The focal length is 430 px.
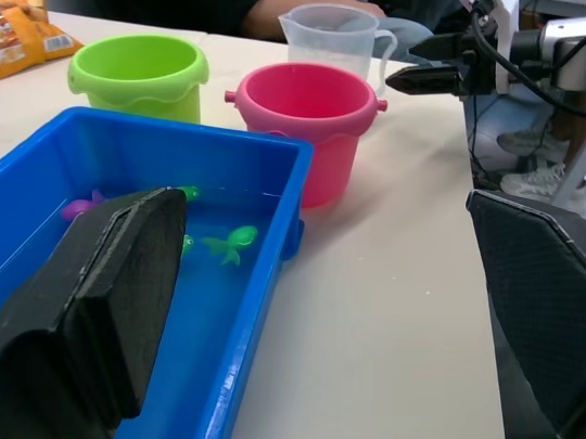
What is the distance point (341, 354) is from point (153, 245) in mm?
214

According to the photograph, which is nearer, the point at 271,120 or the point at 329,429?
the point at 329,429

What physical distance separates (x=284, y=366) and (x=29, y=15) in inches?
22.18

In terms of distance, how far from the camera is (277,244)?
0.766 ft

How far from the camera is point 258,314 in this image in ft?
0.661

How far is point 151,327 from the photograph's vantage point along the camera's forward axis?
0.242ft

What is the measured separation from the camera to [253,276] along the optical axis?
21.6 cm

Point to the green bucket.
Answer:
[138,77]

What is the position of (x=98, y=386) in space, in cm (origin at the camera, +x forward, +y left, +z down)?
(6.2, 2.9, 2.4)

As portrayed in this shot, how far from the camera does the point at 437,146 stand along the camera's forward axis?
17.63 inches

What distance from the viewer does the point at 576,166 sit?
4.095ft

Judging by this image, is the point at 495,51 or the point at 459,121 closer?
the point at 495,51

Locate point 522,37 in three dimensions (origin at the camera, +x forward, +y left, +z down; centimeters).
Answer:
(39.7, -21.7, -17.2)

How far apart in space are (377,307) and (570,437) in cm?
23.3

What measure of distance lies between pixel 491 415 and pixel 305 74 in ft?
0.996

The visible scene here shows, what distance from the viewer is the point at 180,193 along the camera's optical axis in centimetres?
9.3

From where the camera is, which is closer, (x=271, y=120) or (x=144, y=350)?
(x=144, y=350)

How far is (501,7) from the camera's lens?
1.238 ft
